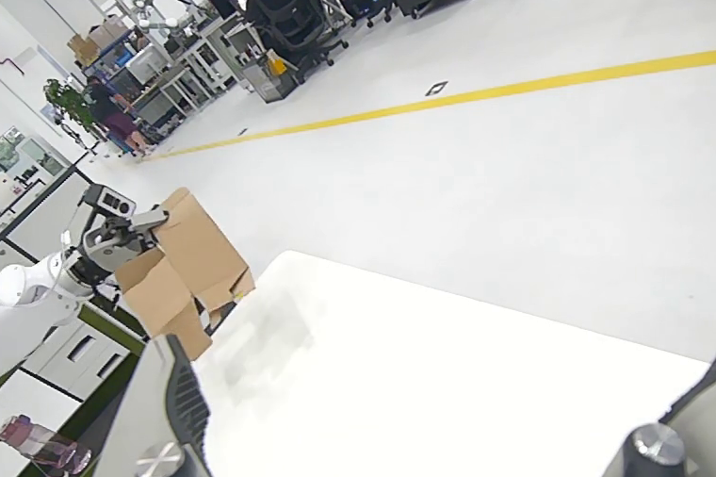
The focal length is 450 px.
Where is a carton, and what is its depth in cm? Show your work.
Pixel: (194, 263)
Edge pixels: (145, 328), (219, 231)
Span in the image = sqrt((219 - 145)^2 + (328 - 231)^2) = 122 px
Physical span ≈ 16.4 cm
Depth = focal length * physical span / span in the image = 450 * 16.4 / 122 = 60.5 cm
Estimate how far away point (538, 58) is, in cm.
216.6
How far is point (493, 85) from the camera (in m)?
2.21
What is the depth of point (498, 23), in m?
2.70
